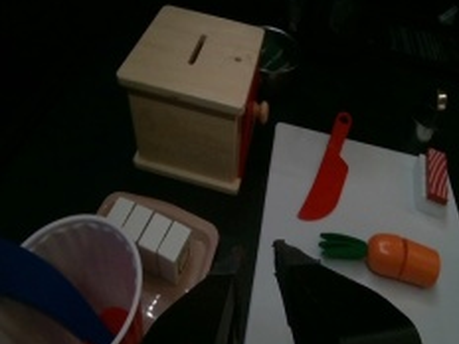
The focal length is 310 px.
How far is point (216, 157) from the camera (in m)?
0.389
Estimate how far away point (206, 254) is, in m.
0.356
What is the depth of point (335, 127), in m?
0.492
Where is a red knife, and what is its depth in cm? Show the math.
Pixel: (325, 196)
Opposite edges: (321, 165), (347, 175)
Apparent size = sqrt((347 - 321)^2 + (175 - 165)^2) = 28 px
True size: about 3.9 cm
Distance from the camera = focal length * true size / apparent size = 310 * 3.9 / 28 = 43.2 cm
